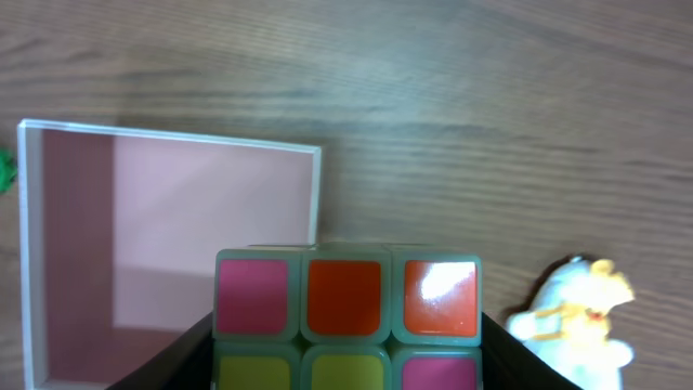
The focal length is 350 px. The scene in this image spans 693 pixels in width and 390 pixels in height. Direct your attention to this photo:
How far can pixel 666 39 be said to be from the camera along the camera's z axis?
0.30 metres

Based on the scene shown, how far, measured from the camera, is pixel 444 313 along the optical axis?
70 mm

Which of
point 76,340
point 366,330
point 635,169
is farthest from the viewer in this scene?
point 635,169

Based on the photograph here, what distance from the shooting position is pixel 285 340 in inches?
2.75

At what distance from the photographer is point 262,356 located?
0.07 meters

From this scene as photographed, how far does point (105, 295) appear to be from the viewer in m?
0.32

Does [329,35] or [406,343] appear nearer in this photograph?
[406,343]

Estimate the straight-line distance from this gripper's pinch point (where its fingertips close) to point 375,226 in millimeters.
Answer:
231

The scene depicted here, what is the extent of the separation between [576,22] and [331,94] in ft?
0.72

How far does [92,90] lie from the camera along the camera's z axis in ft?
1.01

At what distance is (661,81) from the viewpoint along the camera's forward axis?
307 mm

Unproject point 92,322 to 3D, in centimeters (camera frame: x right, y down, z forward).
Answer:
(-21.8, 11.2, 30.3)

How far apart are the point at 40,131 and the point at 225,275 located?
0.796ft

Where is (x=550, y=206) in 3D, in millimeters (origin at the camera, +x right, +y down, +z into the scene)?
(191, 12, 322)

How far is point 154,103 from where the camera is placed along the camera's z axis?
308mm

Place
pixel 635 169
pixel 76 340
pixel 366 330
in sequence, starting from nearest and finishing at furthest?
1. pixel 366 330
2. pixel 76 340
3. pixel 635 169

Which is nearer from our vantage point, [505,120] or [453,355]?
[453,355]

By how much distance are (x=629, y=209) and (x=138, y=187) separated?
45.3 centimetres

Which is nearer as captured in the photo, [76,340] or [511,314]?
[76,340]

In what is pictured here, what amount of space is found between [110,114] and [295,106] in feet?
0.54

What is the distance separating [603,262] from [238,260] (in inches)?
13.71

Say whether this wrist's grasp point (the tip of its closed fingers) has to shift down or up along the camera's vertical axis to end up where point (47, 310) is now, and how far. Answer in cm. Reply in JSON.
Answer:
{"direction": "down", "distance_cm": 4.9}

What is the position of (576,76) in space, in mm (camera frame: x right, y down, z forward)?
(205, -103, 306)

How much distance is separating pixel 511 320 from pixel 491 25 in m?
0.27

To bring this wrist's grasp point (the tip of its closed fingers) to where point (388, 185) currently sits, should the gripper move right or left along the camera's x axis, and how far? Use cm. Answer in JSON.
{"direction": "right", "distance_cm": 4.1}

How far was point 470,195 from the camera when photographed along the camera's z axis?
12.61 inches

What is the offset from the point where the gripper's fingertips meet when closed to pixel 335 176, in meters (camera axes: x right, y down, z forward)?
(-0.007, -0.051, 0.223)
